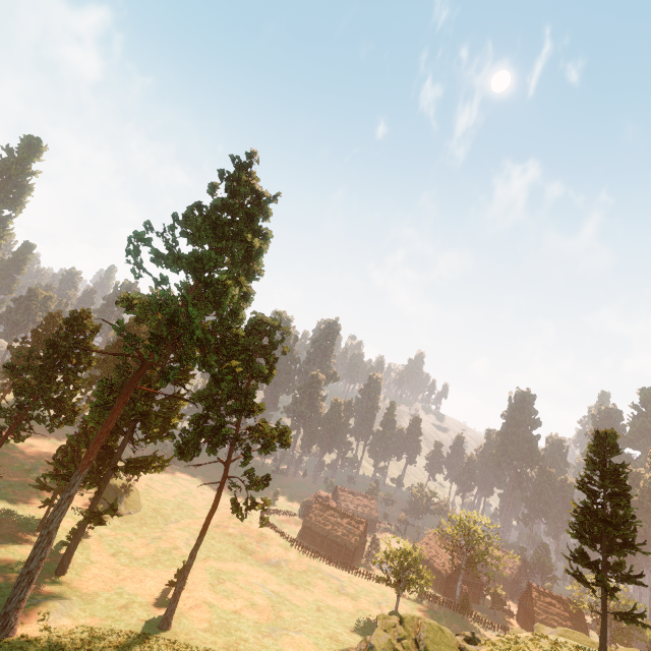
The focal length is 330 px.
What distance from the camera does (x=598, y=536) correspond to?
85.0 feet

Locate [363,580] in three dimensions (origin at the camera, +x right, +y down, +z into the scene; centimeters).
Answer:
(666, 4447, 5681)

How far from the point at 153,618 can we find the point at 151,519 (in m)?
27.2

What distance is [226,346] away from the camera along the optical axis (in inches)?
1188

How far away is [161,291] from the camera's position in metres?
25.4

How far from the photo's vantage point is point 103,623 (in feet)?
88.6

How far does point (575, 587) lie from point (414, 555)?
118 ft

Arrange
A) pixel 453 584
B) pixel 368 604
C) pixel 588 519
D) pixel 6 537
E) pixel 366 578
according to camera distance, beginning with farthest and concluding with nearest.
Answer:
pixel 453 584, pixel 366 578, pixel 368 604, pixel 6 537, pixel 588 519

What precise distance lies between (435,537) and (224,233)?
8005cm

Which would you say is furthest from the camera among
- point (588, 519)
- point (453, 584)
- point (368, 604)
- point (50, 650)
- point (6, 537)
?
point (453, 584)

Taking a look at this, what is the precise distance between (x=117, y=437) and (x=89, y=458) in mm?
13843

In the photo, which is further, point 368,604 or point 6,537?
point 368,604

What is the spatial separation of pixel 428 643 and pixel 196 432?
24343 millimetres

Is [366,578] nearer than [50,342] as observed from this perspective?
No

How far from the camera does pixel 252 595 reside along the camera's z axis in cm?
4066

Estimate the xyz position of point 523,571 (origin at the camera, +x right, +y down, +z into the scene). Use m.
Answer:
(47.37, 58.82, 77.94)

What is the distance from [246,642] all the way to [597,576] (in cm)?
2965

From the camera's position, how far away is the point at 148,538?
4716 cm

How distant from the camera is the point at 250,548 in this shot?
53531 mm

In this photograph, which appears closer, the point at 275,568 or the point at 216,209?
the point at 216,209

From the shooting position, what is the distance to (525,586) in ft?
250

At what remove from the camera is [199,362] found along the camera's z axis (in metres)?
27.8

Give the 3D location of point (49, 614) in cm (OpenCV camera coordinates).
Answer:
(-2146, 2249, 2530)
